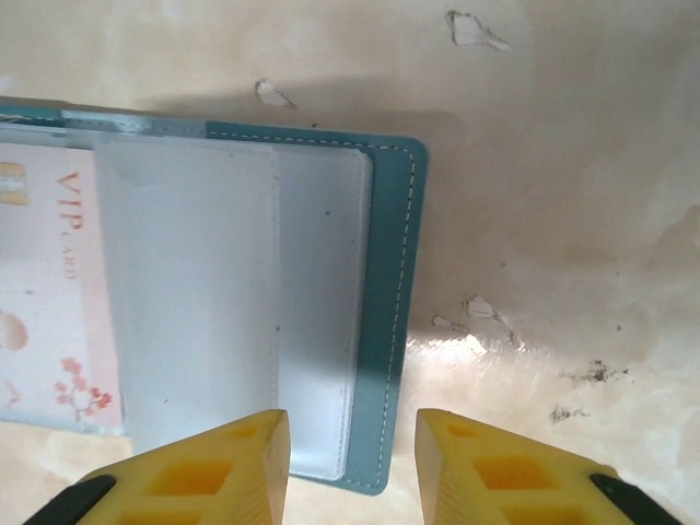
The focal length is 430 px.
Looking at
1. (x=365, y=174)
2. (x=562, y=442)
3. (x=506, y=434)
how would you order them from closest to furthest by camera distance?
(x=506, y=434), (x=365, y=174), (x=562, y=442)

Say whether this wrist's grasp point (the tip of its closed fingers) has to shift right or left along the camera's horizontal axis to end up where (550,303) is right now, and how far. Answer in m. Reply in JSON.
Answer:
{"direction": "right", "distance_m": 0.056}

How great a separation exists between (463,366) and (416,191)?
0.055 metres

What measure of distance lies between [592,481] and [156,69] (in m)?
0.131

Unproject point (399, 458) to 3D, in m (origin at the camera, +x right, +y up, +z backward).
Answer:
(0.016, -0.063, -0.140)

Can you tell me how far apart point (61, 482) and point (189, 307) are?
0.102 meters

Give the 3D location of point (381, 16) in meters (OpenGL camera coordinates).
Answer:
(0.008, 0.062, -0.105)

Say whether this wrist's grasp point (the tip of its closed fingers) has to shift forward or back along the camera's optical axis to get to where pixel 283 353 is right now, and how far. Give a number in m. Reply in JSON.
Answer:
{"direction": "forward", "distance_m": 0.029}

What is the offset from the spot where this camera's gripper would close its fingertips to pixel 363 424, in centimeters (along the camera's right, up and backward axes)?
(0.4, -1.4, -4.2)

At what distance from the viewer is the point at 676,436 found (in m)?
0.129

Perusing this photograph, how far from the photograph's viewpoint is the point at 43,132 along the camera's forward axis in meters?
0.114

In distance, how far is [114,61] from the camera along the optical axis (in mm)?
114

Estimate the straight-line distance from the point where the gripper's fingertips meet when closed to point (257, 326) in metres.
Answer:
0.041

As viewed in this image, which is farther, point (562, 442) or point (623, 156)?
point (562, 442)

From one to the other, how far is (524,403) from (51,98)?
6.42 inches

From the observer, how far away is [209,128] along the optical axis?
11.3 cm

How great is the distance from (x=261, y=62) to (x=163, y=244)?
2.10 inches

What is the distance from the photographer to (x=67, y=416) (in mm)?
138

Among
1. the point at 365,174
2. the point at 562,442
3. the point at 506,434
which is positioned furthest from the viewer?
the point at 562,442

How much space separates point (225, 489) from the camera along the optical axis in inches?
2.39

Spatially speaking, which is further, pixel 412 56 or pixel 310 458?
pixel 310 458

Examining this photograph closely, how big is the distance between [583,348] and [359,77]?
0.322 feet

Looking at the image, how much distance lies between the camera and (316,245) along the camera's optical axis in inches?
4.39

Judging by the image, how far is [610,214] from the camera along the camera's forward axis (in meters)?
0.113

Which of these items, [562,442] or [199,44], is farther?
[562,442]

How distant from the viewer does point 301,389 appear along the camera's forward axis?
0.128 meters

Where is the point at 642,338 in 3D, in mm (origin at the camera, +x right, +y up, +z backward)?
(83, -20, -121)
